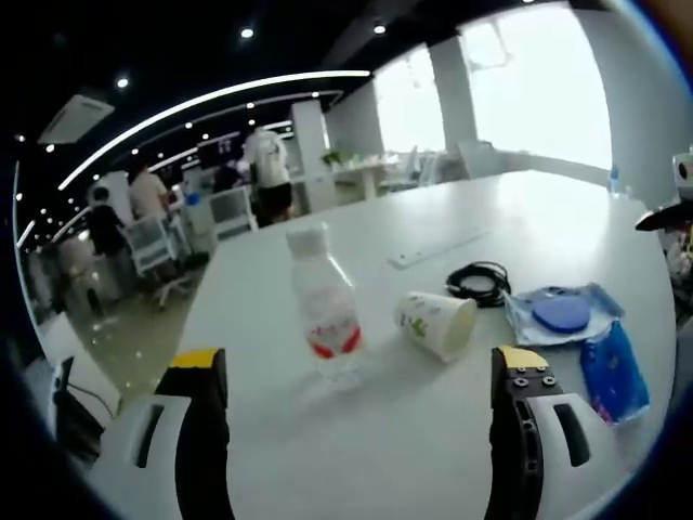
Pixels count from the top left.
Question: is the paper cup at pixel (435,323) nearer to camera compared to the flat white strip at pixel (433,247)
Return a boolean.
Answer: true

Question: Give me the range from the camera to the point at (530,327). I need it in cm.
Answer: 21.9 cm

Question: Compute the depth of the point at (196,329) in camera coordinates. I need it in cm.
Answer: 32.8 cm

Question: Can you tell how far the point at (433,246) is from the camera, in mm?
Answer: 491 mm

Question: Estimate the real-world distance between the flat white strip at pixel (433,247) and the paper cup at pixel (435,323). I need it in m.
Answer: 0.299 m

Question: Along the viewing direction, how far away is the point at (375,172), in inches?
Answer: 137.2 in

